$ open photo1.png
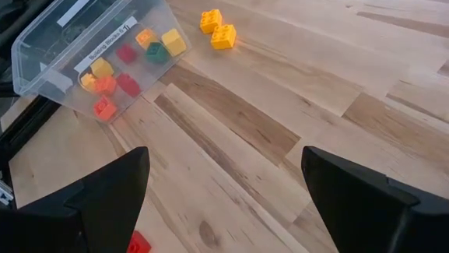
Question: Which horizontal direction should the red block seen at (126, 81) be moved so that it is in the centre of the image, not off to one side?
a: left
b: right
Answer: b: right

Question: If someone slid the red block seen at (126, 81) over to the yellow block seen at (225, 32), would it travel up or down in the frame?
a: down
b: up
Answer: b: up

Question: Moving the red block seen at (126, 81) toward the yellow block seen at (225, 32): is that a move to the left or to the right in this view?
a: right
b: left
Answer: a: right

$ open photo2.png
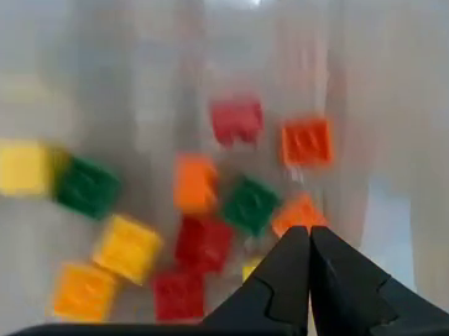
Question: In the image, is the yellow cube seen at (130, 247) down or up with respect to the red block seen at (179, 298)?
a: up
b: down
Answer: a: up

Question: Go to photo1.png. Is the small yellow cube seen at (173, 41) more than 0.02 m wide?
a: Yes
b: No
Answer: a: Yes

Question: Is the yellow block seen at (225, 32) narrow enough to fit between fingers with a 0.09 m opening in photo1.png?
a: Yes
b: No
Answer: a: Yes

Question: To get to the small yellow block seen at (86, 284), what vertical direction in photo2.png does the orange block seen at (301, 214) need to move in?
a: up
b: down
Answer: b: down

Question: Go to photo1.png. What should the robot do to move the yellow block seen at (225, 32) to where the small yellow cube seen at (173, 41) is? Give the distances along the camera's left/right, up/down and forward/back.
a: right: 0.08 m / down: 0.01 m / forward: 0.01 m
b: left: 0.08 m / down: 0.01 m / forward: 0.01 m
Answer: b: left: 0.08 m / down: 0.01 m / forward: 0.01 m

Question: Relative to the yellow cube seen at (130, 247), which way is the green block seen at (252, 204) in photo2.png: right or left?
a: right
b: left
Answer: a: right

